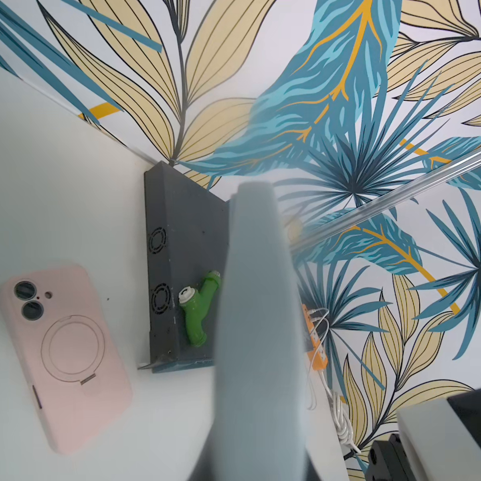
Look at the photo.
Which of the two, the pink phone or the green pipe fitting, is further from the camera? the green pipe fitting
how long the pink phone in real life 15 cm
